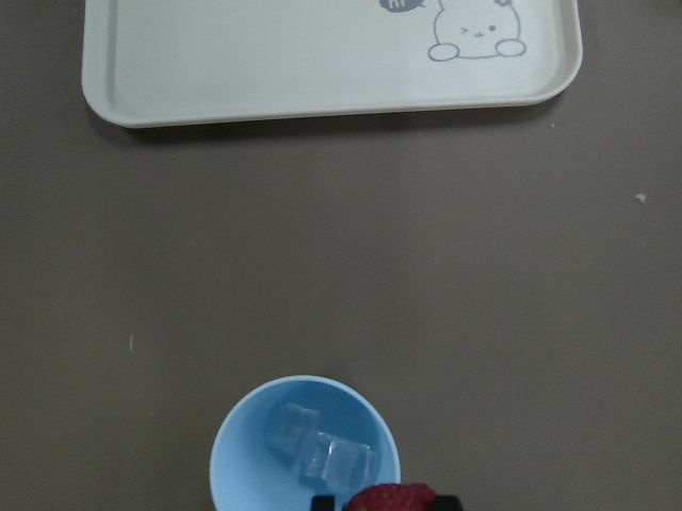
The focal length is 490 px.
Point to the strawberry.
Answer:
[392, 497]

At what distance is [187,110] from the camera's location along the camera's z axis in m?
0.306

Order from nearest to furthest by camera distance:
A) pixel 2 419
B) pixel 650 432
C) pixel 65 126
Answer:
pixel 650 432, pixel 2 419, pixel 65 126

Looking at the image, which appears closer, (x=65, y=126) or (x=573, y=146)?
(x=573, y=146)

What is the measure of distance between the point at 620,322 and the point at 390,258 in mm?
132

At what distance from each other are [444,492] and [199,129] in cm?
25.5

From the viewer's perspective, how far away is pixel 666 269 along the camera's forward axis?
0.276 metres

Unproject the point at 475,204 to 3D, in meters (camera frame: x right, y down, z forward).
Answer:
(0.078, -0.029, 0.289)

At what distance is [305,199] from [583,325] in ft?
0.570

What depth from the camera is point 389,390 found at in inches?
10.83

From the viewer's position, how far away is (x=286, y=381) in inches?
9.62

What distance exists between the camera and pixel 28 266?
11.79 inches

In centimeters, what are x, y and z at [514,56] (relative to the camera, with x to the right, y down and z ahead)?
(10.4, -12.0, 29.9)

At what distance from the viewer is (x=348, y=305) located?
0.932 feet

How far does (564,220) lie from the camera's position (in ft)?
0.932

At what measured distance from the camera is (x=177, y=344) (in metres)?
0.287

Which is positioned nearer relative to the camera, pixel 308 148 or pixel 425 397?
pixel 425 397

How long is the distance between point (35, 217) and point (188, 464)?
177 mm
